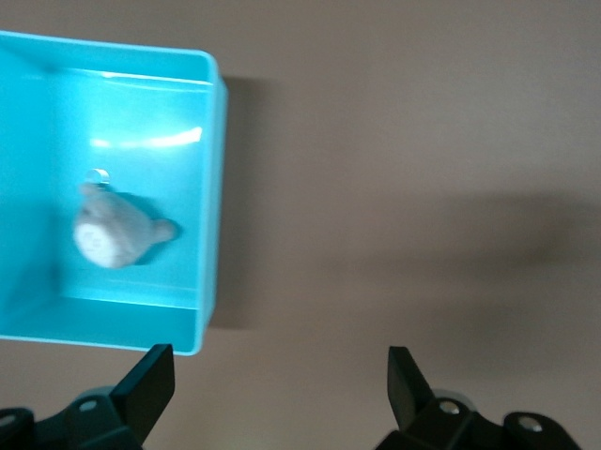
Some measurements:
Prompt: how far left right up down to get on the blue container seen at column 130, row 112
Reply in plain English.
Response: Needs 8.2 in left and 7.2 in up to point at the blue container seen at column 130, row 112.

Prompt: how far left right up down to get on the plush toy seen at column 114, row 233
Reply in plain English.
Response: Needs 8.0 in left and 1.4 in up to point at the plush toy seen at column 114, row 233.

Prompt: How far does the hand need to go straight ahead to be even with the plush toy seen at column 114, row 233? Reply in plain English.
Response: 9.8 in more.

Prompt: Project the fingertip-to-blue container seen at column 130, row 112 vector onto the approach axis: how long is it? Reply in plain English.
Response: 12.1 in ahead.

